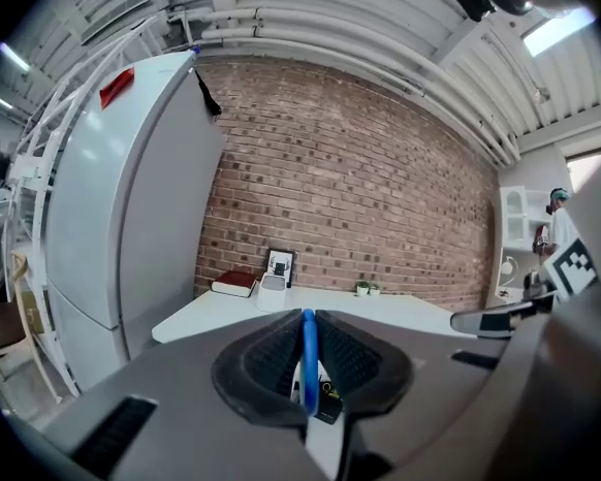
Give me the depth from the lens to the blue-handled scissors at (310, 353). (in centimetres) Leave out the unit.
9.6
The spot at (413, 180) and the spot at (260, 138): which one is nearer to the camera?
spot at (260, 138)
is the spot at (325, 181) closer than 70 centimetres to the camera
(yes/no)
No.
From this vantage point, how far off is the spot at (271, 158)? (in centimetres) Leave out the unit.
88.2
